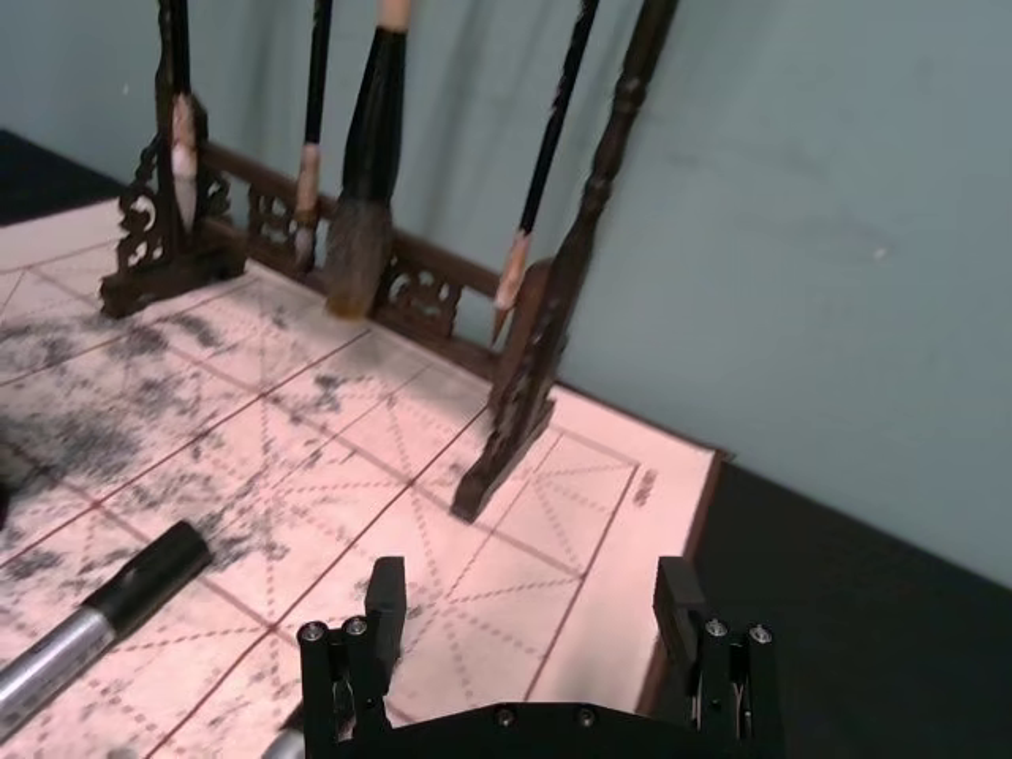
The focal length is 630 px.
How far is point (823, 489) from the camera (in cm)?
40.3
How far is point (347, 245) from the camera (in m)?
0.30
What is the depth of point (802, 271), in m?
0.35
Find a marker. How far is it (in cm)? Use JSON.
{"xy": [94, 626], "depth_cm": 21.6}
